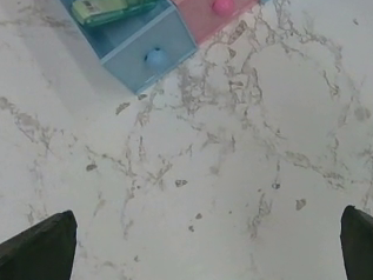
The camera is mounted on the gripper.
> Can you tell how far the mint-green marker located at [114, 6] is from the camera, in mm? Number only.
412
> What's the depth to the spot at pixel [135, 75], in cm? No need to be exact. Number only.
41
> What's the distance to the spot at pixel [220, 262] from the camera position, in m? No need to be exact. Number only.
0.38
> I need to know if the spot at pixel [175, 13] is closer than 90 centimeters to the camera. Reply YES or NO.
YES.
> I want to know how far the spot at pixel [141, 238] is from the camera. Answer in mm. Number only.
398
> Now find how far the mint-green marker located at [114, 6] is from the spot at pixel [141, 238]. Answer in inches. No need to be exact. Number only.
8
